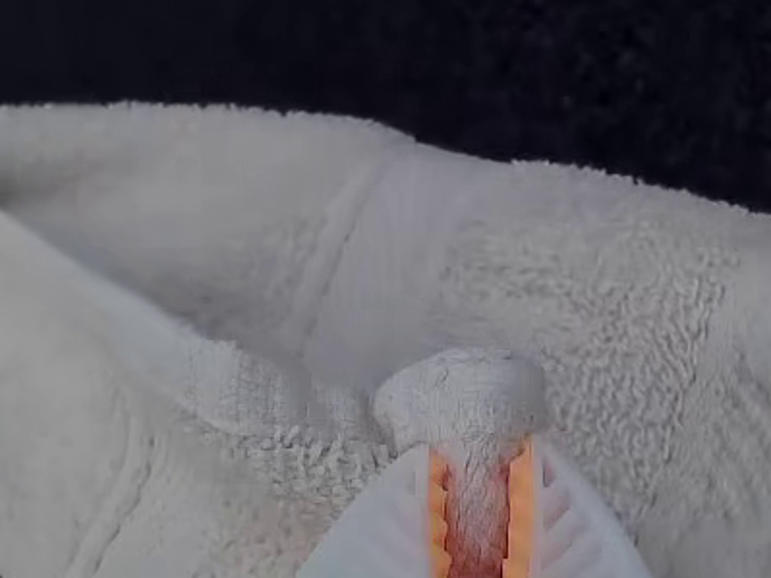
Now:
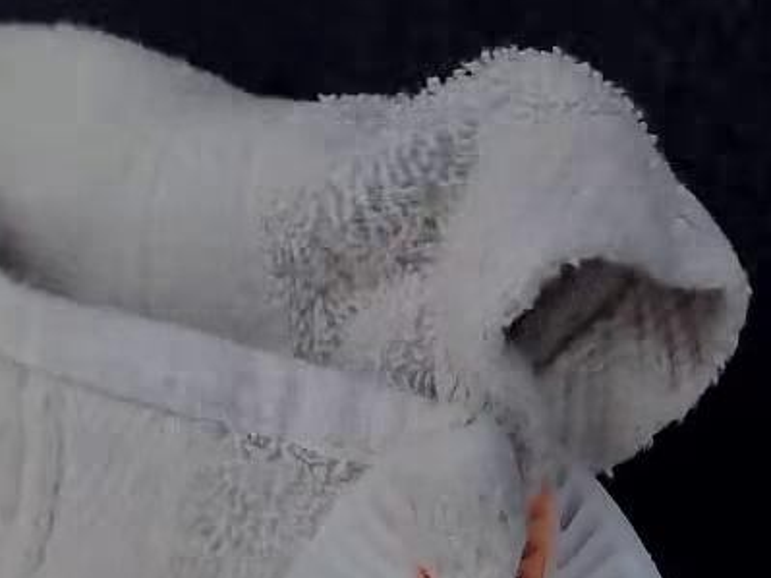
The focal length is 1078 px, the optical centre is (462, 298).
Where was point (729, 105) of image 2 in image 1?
out of view
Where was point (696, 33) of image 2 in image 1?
[767, 95]
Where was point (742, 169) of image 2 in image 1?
out of view
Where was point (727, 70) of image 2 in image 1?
out of view
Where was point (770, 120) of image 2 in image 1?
out of view
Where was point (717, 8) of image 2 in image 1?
out of view
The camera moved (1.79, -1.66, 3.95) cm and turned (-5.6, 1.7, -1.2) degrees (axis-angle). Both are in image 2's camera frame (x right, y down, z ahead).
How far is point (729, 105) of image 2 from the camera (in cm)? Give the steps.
Match in image 1: out of view, so can't triangulate
Estimated depth ≈ 13.8 cm
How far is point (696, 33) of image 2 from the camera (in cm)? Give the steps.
Match in image 1: (767, 95)
Lens distortion: too large to triangulate
Estimated depth ≈ 14.0 cm
